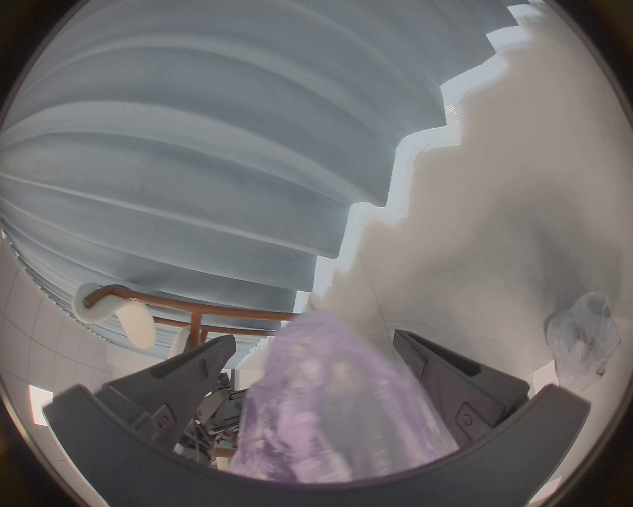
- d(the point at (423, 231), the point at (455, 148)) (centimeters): 18
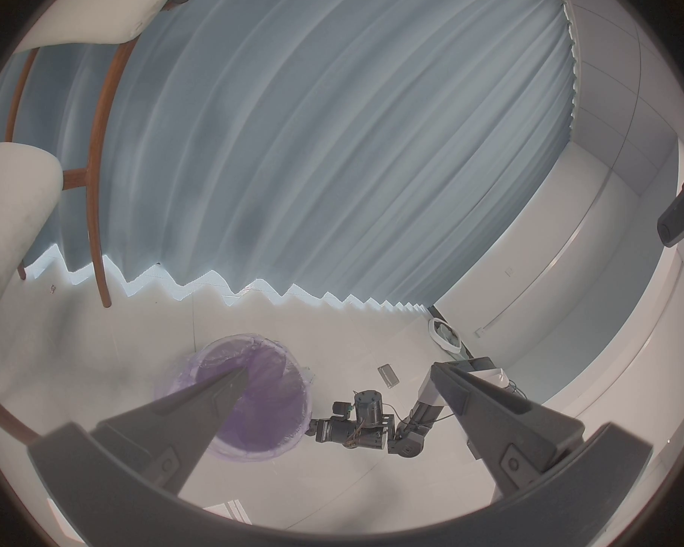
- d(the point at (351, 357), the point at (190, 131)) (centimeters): 99
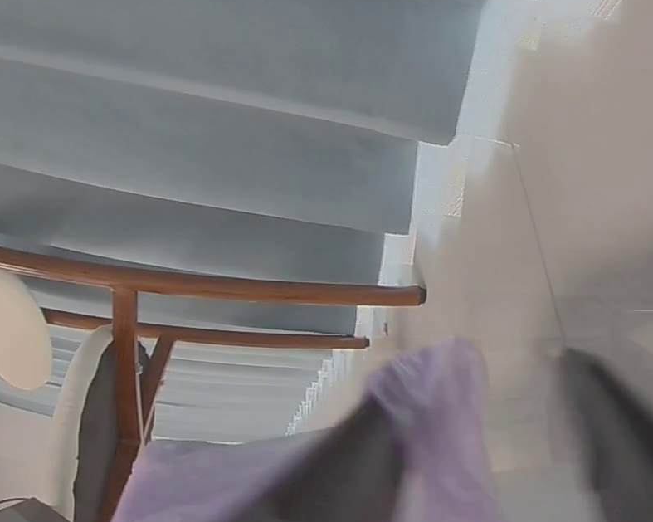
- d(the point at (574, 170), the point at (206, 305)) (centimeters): 72
